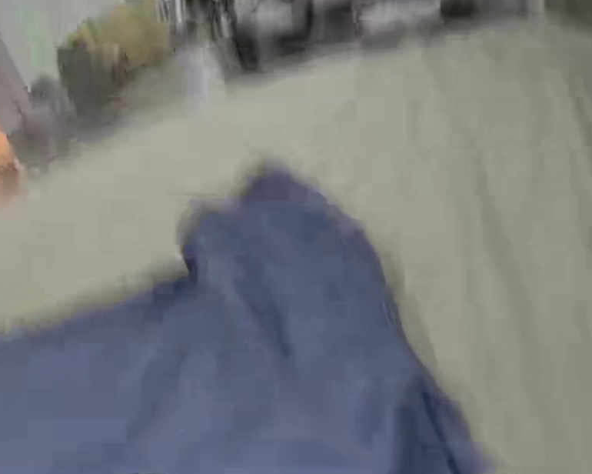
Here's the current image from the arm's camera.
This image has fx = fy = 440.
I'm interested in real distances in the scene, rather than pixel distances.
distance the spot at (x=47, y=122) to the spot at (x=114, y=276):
7.190 meters
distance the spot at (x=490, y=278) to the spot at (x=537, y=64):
0.560 meters
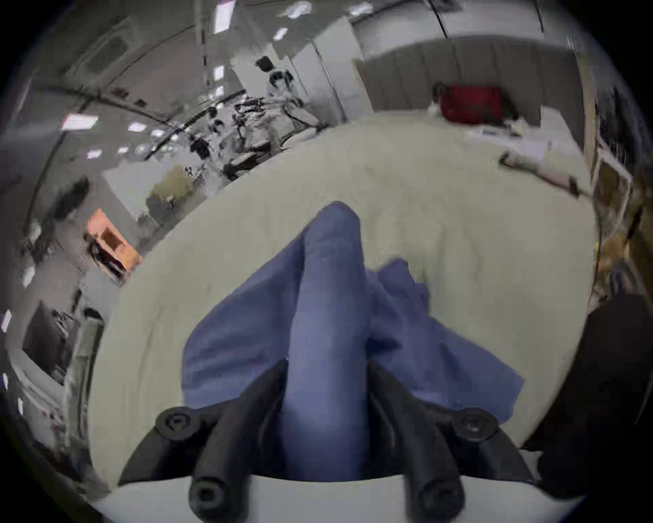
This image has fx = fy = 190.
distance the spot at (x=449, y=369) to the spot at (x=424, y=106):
1.024 meters
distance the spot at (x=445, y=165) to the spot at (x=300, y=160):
0.454 meters
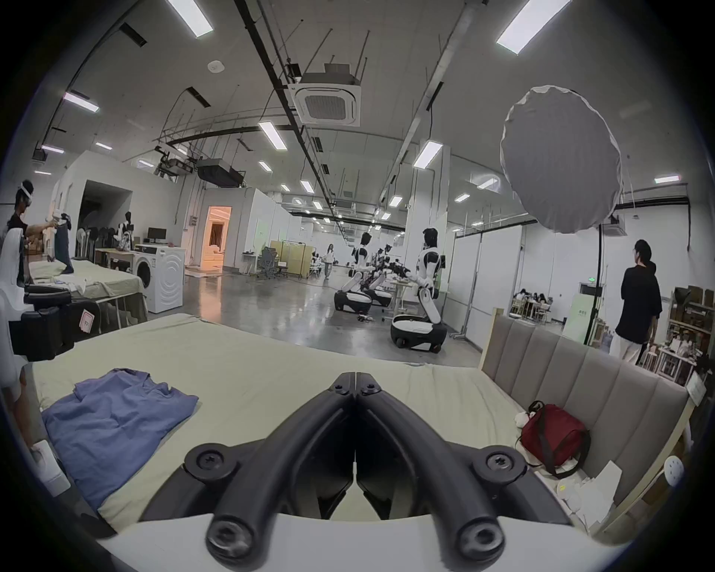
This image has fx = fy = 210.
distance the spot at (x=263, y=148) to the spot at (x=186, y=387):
8.784 meters
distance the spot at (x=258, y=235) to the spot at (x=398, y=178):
5.503 meters
